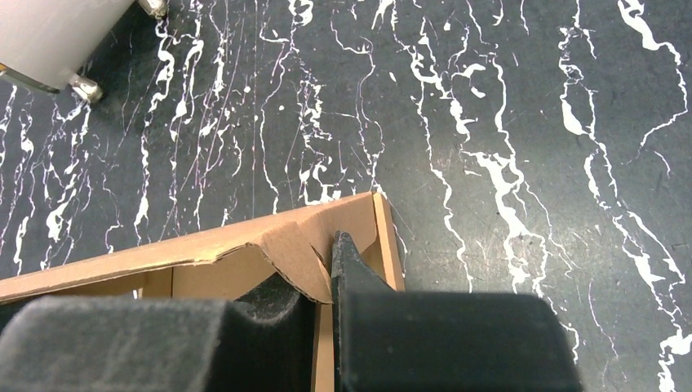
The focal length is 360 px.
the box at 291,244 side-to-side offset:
Left 0.9 centimeters
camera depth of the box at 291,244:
10.6 centimeters
